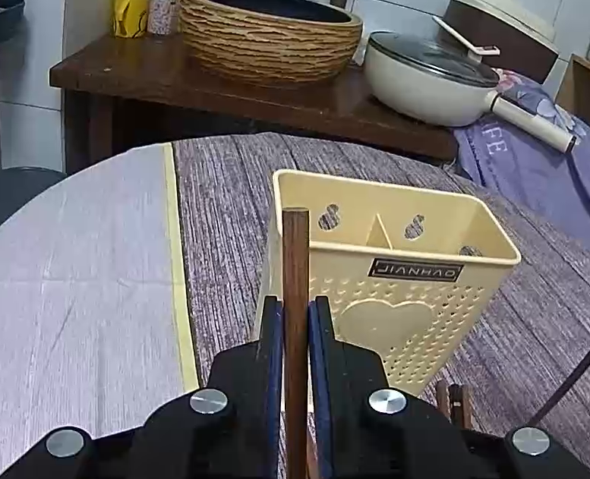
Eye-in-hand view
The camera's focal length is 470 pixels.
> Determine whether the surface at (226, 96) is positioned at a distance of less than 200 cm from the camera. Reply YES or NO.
YES
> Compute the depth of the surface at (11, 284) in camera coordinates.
Looking through the camera, the surface at (11, 284) is about 34.8 cm away.
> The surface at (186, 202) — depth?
From the viewpoint of this photo, the surface at (186, 202) is 49.2 cm away.
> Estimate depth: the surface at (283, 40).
Seen from the camera, the surface at (283, 40) lies at a depth of 77.5 cm.
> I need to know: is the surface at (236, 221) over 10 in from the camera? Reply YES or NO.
YES
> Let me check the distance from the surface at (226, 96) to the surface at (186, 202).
Taking depth into account, the surface at (226, 96) and the surface at (186, 202) are 37.4 cm apart.
